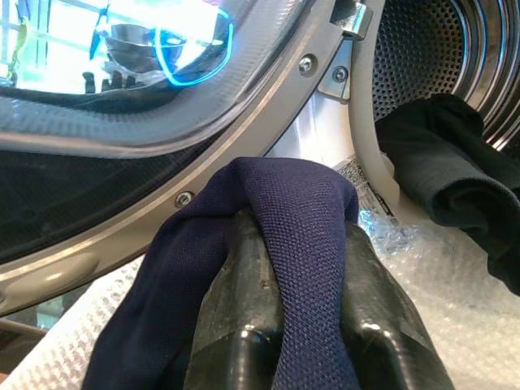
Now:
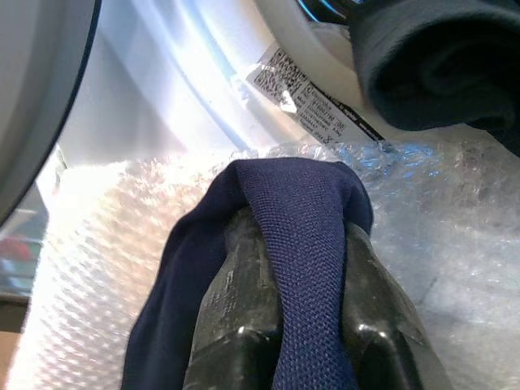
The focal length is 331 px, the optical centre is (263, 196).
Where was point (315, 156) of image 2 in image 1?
[377, 221]
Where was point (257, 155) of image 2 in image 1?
hidden
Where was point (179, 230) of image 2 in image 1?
on the gripper
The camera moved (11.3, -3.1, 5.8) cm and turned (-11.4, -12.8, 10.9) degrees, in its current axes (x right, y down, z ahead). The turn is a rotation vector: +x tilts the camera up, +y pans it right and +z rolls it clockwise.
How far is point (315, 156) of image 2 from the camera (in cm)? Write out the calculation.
Match in image 1: (377, 221)
Lens distortion: small
With the camera's turn undone = (377, 221) rotated by (11.4, 12.8, -10.9) degrees = (467, 121)
Disparity in x = 467 - 315 = 152 px
Pixels from centre = 467 - 263 = 204 px
Depth = (focal length × move right - pixels from centre × move ahead) / disparity = (331 × 11.3 - 204 × 5.8) / 152 = (3740.3 - 1183.2) / 152 = 2557.1 / 152 = 16.8 cm
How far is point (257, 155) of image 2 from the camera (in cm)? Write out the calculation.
Match in image 1: hidden, so can't triangulate
Depth by eye ≈ 17.0 cm
